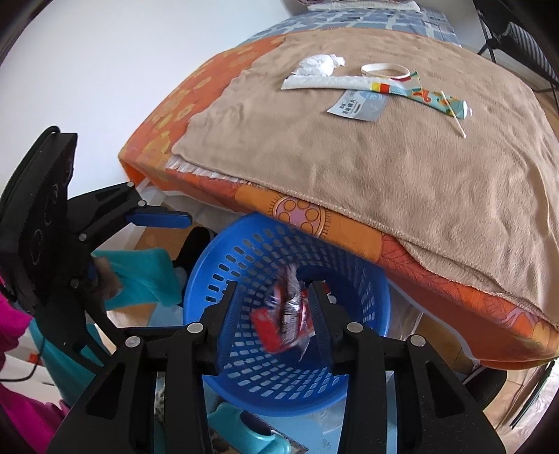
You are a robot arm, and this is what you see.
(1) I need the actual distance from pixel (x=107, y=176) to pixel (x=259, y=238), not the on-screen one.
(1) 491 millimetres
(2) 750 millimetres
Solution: 2
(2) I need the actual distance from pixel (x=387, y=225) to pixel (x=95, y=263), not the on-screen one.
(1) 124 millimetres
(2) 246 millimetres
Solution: 2
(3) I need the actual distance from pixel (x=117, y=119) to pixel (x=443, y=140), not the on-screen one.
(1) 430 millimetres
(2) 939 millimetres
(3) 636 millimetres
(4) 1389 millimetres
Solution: 2
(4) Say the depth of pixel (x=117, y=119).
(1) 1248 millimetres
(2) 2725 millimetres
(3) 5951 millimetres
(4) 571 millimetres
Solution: 4
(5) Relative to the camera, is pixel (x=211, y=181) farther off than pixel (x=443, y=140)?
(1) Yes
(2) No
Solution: 1
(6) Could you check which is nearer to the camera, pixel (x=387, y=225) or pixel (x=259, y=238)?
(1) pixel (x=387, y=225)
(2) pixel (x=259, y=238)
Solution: 1
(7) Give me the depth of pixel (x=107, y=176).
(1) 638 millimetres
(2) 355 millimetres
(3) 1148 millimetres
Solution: 1
